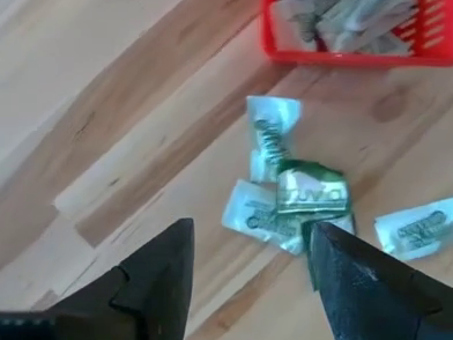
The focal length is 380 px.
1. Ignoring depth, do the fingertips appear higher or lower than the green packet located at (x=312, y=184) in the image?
Lower.
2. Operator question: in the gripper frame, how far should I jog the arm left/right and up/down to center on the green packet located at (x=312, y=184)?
Right 4.9 centimeters, down 3.7 centimeters.
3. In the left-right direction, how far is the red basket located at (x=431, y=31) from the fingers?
Right 11.7 centimeters.
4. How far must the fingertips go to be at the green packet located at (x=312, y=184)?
Approximately 15.5 centimeters.
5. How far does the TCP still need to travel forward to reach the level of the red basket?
Approximately 15.0 centimeters.
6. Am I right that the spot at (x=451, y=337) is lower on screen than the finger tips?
Yes.
